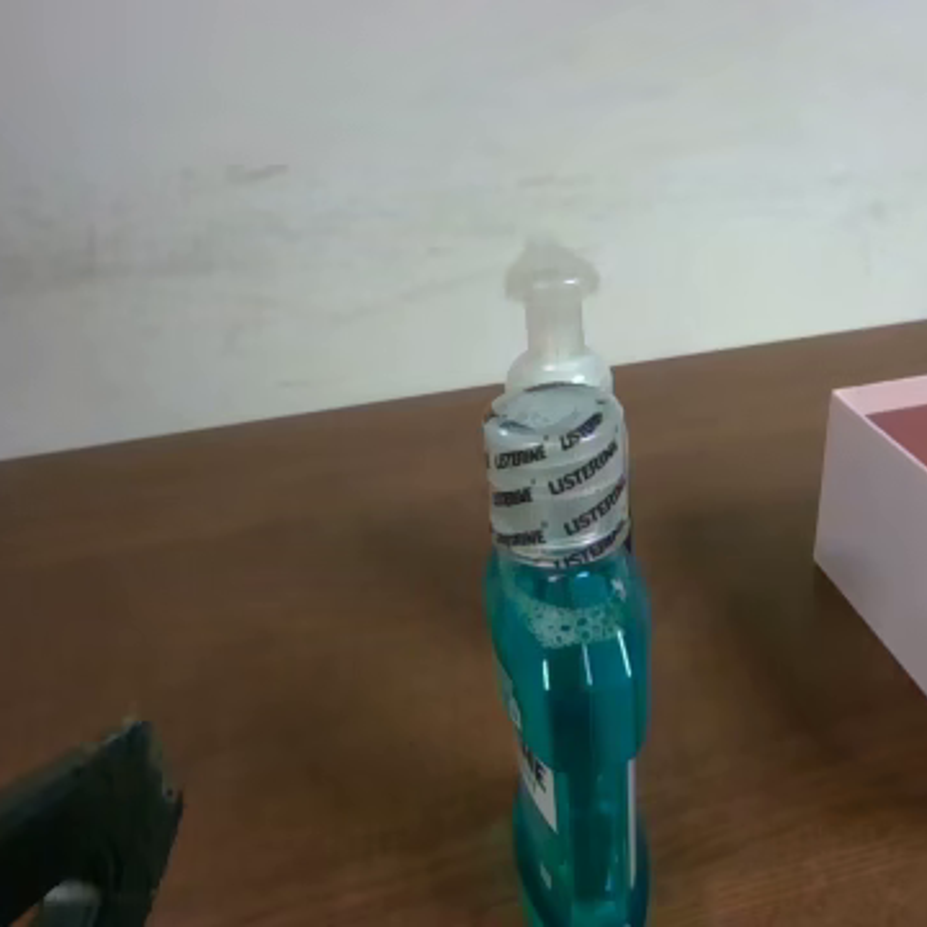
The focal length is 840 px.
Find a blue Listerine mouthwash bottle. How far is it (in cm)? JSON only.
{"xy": [565, 596], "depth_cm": 18.7}
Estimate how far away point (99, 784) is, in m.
0.08
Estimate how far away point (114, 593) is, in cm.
42.8
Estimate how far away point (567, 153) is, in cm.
57.7
